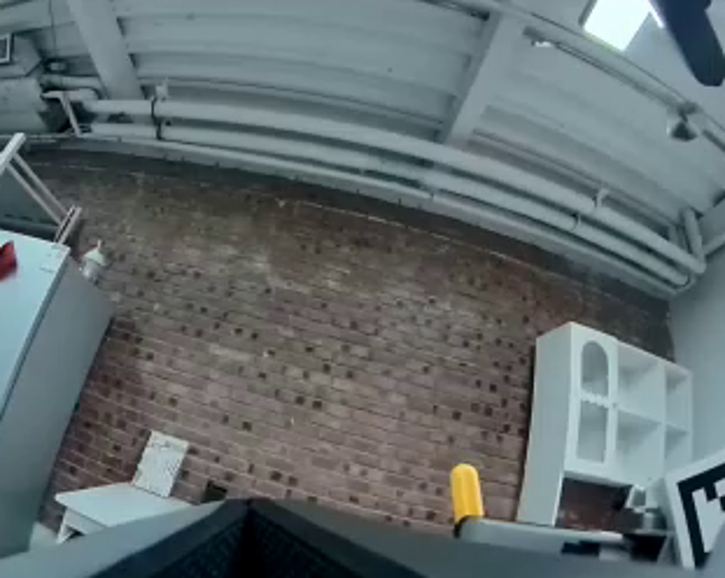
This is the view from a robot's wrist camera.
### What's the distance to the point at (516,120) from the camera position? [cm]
It's about 192.6 cm away.

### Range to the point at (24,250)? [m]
The point at (24,250) sits about 0.897 m away.

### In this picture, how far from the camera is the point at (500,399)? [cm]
Its depth is about 177.3 cm.

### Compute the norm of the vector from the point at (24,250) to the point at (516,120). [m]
Just about 2.425 m.

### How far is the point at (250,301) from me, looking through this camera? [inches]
It's roughly 66.1 in from the lens.

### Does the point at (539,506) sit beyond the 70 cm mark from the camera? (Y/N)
Y

